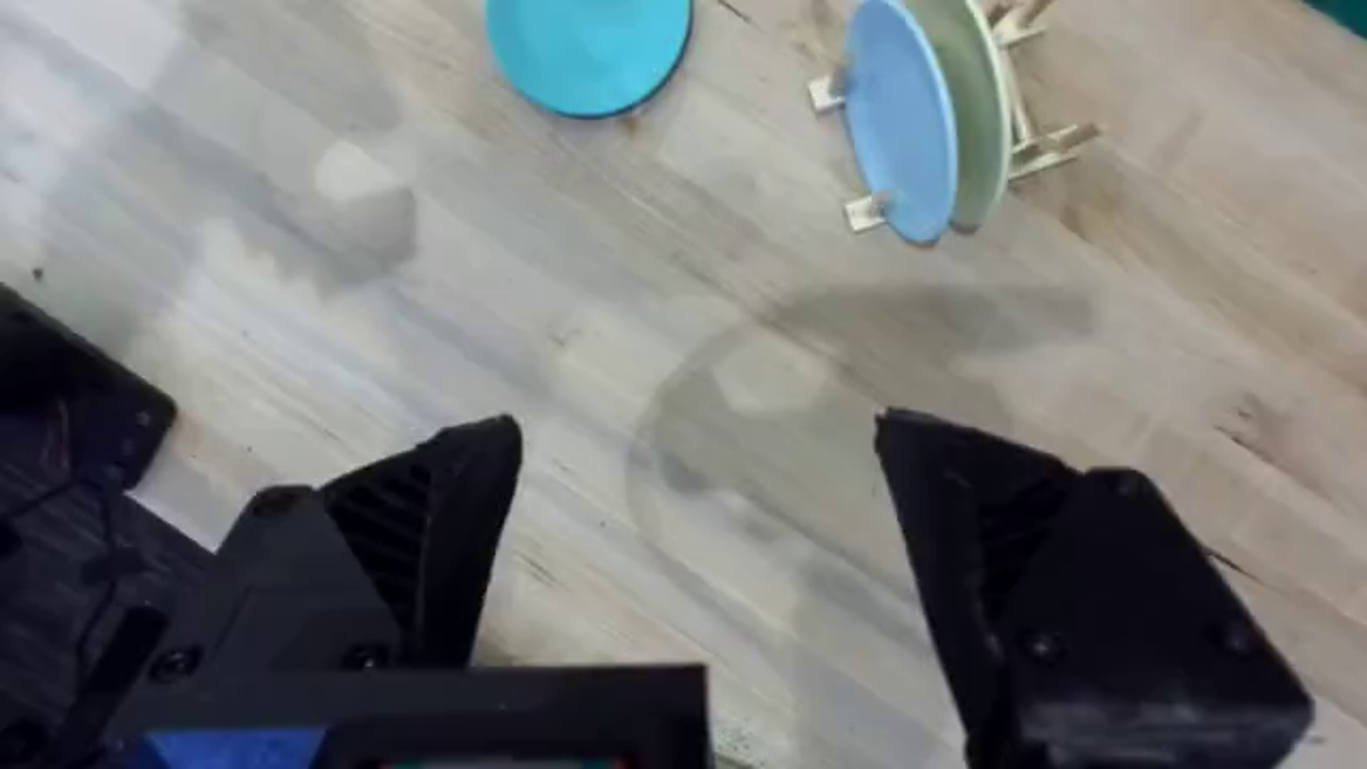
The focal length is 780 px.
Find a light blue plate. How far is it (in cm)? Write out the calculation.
Position in the image: (586, 52)
Endpoints: (496, 58), (680, 58)
Span in the image = 680 - 496 = 184 px
Real span ~ 10.3 cm
Distance = focal length * real span / span in the image = 780 * 10.3 / 184 = 43.7 cm
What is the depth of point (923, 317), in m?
0.441
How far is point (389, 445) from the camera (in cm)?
47.6
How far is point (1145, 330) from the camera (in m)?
0.431
